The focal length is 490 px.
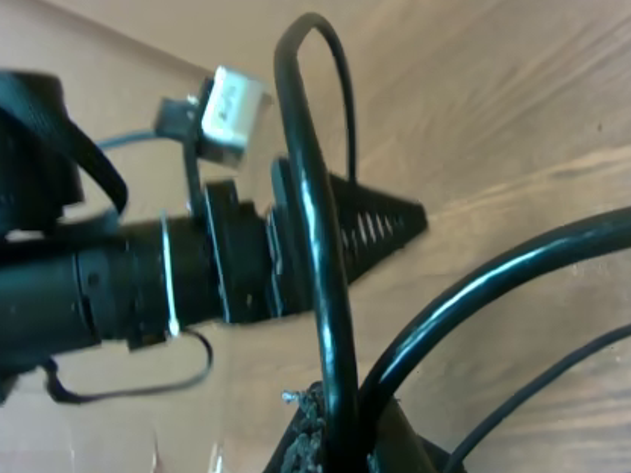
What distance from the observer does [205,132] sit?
252 mm

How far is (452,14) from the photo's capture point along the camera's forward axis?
0.57 meters

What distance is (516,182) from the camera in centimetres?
43.5

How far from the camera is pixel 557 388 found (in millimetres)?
362

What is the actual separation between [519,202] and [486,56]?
17.7cm

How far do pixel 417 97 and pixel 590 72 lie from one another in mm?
234

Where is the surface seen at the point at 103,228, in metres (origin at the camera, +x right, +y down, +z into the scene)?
(-0.096, -0.004, 0.235)

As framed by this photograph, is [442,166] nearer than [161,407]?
Yes

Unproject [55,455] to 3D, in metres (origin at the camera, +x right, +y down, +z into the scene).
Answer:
(-0.380, 0.323, 0.767)

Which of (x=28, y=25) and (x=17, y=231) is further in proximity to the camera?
(x=28, y=25)

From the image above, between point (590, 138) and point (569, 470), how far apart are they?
10.06 inches

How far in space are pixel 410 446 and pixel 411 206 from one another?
178mm

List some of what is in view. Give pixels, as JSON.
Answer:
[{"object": "cables", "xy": [332, 310]}]

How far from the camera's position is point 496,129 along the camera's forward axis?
46.8 centimetres

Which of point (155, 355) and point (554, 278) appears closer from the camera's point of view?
point (554, 278)

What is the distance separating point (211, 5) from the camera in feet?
2.63

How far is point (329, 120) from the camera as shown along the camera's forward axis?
0.79 metres

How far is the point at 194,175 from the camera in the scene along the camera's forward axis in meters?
0.25
